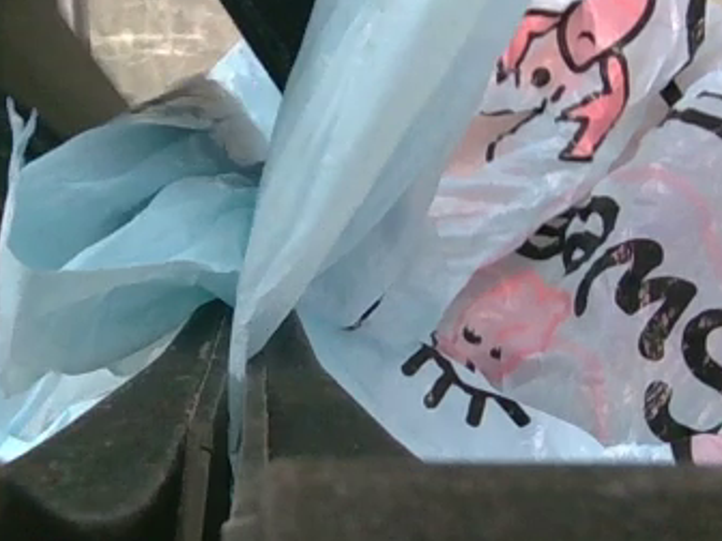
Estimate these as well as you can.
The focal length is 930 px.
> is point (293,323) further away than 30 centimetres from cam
nope
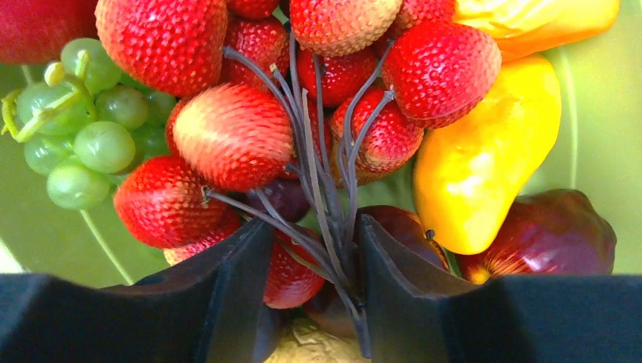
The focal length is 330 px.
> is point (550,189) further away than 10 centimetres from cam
yep
